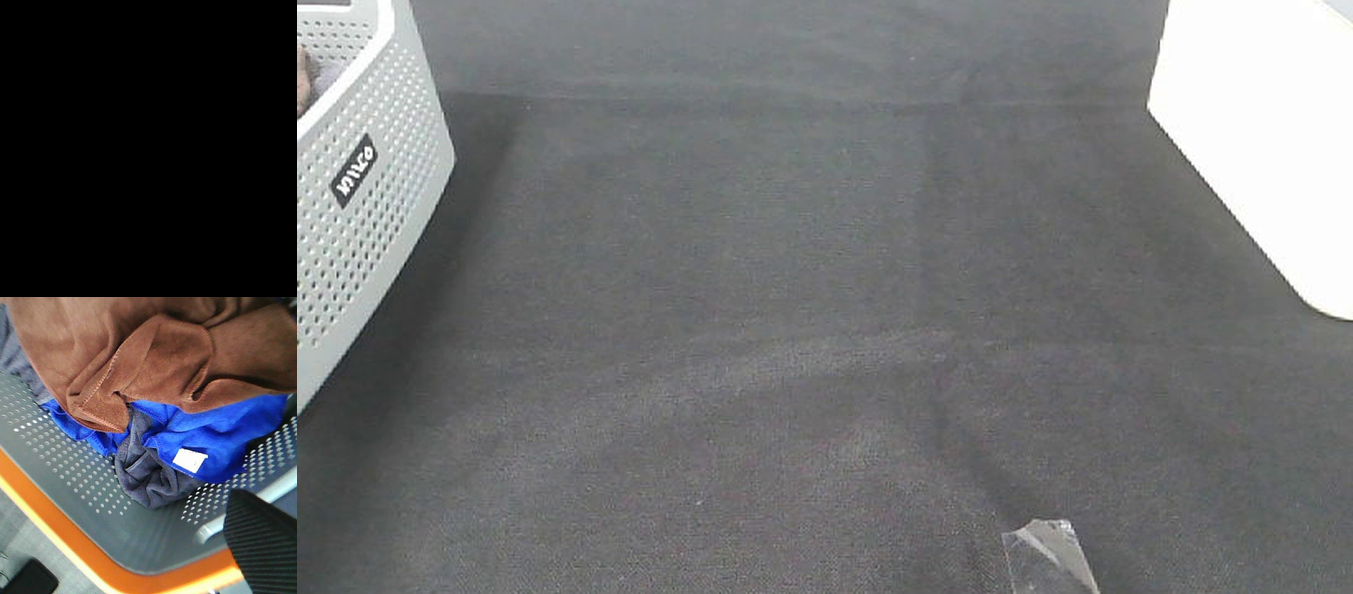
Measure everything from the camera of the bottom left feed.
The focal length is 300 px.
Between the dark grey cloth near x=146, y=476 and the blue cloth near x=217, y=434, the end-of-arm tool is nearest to the blue cloth.
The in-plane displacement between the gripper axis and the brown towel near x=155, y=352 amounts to 5.0 centimeters to the right and 4.1 centimeters up.
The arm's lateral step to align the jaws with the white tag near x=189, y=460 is 9.2 centimeters to the right.
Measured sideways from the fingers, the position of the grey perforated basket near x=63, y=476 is 4.1 centimeters to the left.
